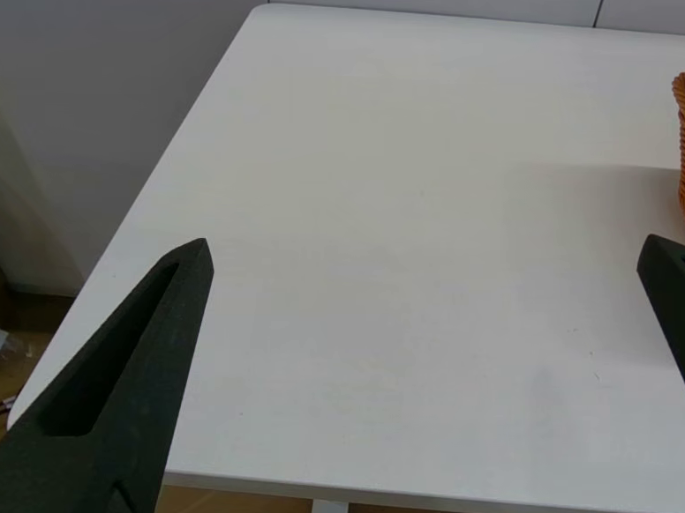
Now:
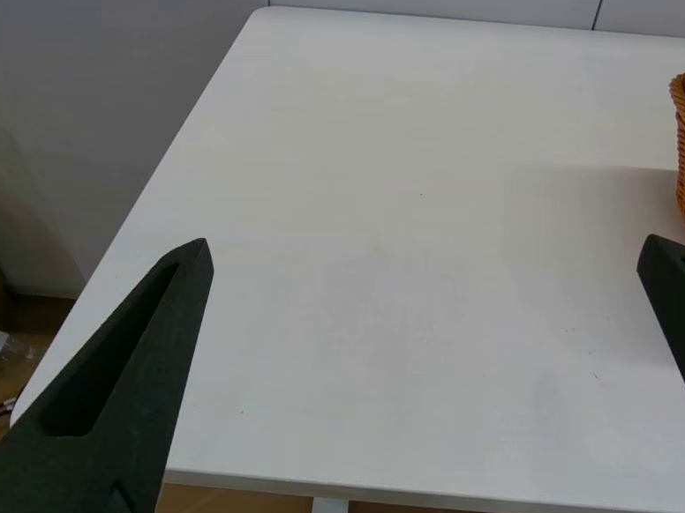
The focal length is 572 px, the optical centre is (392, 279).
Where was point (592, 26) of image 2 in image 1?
[594, 24]
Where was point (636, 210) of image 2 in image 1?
[638, 209]
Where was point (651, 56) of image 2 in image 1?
[653, 55]
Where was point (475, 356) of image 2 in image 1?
[475, 357]
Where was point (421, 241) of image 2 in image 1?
[421, 240]
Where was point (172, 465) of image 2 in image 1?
[171, 466]
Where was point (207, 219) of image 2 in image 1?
[205, 218]
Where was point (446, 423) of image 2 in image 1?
[446, 424]
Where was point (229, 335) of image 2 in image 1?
[228, 335]
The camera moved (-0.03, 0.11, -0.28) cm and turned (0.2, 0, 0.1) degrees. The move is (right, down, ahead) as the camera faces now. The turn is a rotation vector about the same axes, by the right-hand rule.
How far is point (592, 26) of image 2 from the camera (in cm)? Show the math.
In image 1: (594, 24)
Lens distortion: small
With the camera's turn undone = (594, 24) rotated by (-0.2, 0, -0.1) degrees = (593, 26)
Disparity in x = 593 - 592 = 1 px, too small to triangulate
Depth ≈ 68.8 cm
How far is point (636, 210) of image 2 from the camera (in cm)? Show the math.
In image 1: (638, 209)
Lens distortion: small
With the camera's turn undone = (638, 209) rotated by (-0.2, 0, -0.1) degrees = (638, 211)
Disparity in x = 638 - 636 = 2 px, too small to triangulate
Depth ≈ 45.5 cm
